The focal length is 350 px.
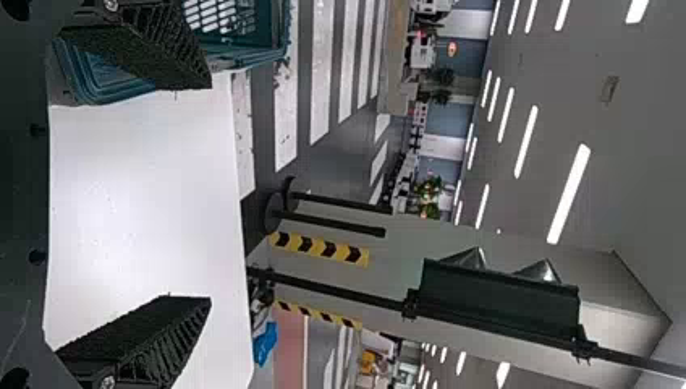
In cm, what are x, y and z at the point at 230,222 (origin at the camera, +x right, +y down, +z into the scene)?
(-22.0, 5.8, 68.4)

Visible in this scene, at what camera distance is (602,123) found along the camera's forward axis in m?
3.41

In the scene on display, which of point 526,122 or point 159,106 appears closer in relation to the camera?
point 159,106

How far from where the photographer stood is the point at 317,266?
2766 mm

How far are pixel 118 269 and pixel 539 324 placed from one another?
1.76 meters

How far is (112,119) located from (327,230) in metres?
2.48

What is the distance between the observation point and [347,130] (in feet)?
15.20

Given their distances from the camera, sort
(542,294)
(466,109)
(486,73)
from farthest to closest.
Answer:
(466,109)
(486,73)
(542,294)

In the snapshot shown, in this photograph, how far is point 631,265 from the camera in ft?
8.49

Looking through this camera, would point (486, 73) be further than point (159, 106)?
Yes

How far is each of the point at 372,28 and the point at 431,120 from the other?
31.903ft

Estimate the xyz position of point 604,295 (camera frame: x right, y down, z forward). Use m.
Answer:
(1.732, 0.683, 2.306)

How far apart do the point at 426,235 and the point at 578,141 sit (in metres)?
2.34

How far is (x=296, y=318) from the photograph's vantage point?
3294 millimetres

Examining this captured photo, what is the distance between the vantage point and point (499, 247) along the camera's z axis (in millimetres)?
2831

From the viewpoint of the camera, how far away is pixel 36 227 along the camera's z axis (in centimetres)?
11.7

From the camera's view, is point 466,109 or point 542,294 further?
point 466,109

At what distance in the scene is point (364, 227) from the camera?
248.8 cm

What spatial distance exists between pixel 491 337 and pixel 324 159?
2314mm

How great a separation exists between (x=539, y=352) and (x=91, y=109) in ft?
9.68

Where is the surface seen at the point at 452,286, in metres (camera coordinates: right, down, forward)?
(0.534, 0.456, 1.716)

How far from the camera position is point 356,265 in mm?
2679

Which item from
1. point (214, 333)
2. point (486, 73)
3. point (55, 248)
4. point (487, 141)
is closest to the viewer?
point (55, 248)
